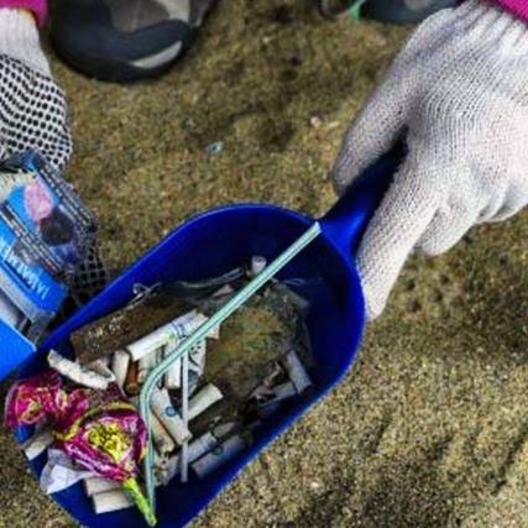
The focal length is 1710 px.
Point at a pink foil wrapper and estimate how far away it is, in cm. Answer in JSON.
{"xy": [83, 423], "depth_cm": 69.2}
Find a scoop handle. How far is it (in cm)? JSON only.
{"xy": [360, 203], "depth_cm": 76.6}
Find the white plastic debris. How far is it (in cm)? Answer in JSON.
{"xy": [80, 371], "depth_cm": 70.6}
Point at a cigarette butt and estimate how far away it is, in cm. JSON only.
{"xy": [197, 449], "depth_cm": 73.7}
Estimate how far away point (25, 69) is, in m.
0.82
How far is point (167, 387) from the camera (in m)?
0.73
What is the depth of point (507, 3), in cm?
77.7
